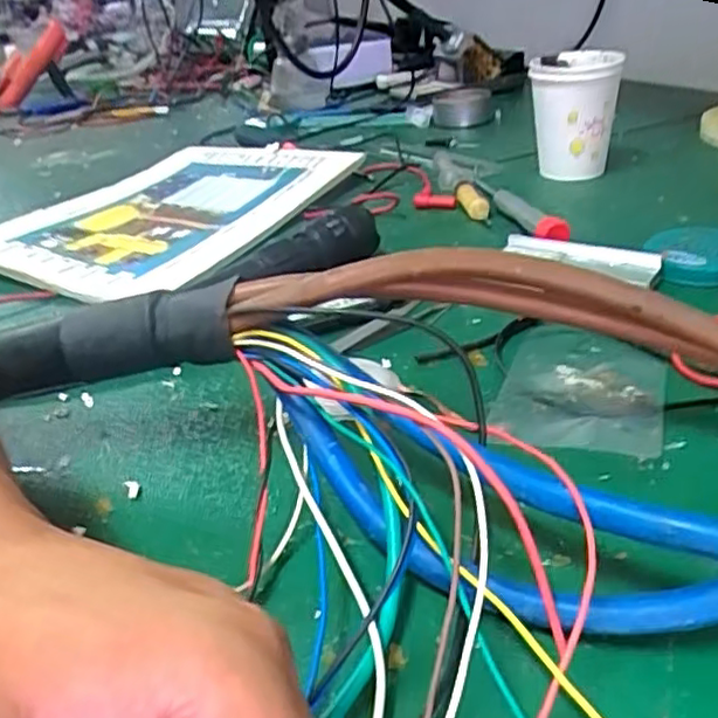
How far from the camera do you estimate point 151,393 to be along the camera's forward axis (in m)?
0.396

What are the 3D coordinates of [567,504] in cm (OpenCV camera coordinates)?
(6.5, 4.5, 23.4)

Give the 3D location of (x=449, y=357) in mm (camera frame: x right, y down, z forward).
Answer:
(47, -1, 385)

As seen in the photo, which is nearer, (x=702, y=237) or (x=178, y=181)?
(x=702, y=237)

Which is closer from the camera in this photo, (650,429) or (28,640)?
(28,640)

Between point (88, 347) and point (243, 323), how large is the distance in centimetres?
7.0

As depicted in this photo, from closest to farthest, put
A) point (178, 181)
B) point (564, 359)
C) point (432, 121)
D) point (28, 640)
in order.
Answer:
point (28, 640)
point (564, 359)
point (178, 181)
point (432, 121)

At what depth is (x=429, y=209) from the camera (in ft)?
1.987

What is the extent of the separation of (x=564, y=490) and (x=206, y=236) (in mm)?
407

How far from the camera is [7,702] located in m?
0.128

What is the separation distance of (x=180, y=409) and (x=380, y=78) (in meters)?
0.925

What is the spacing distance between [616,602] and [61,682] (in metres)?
0.160

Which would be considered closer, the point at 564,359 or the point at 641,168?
the point at 564,359

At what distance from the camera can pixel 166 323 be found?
0.296m

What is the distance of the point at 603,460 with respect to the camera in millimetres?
296

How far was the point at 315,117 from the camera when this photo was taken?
93.6 cm

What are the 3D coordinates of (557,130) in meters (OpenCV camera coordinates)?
(0.165, -0.190, 0.623)

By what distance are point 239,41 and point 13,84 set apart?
1.360ft

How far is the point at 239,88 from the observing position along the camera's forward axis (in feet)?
4.093

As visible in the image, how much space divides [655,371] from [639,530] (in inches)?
6.29

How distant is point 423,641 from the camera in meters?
0.239

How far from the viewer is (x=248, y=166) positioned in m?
0.722

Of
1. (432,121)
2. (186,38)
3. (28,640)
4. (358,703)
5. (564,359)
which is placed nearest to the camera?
(28,640)
